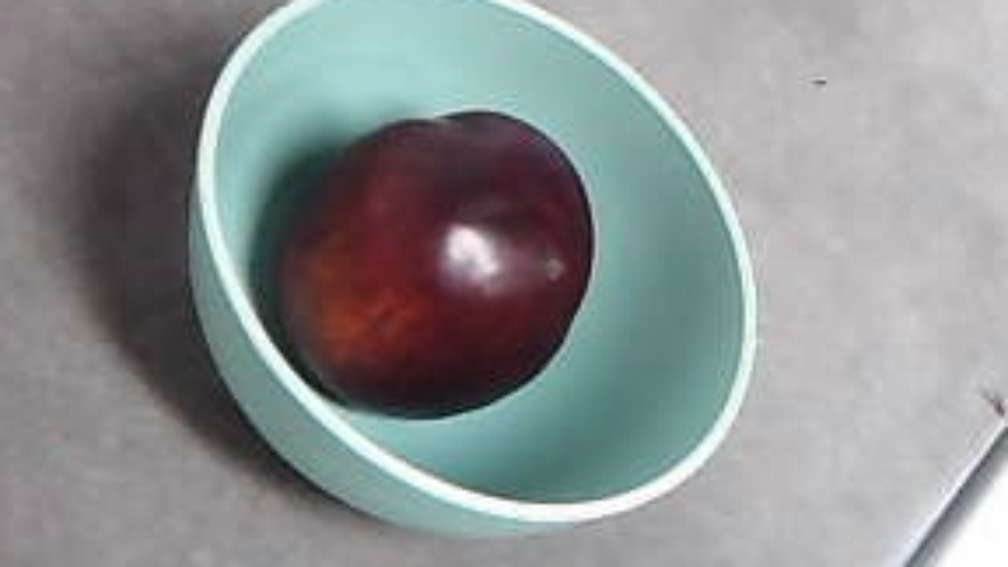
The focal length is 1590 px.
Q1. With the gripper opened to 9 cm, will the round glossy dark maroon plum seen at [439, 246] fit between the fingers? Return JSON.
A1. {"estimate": true}

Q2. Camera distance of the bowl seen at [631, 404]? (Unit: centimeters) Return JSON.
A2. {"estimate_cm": 34.5}

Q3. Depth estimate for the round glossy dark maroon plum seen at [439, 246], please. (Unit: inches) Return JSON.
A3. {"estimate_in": 12.0}

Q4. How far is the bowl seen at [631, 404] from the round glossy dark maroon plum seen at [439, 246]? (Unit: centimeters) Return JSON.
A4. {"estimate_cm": 6.3}

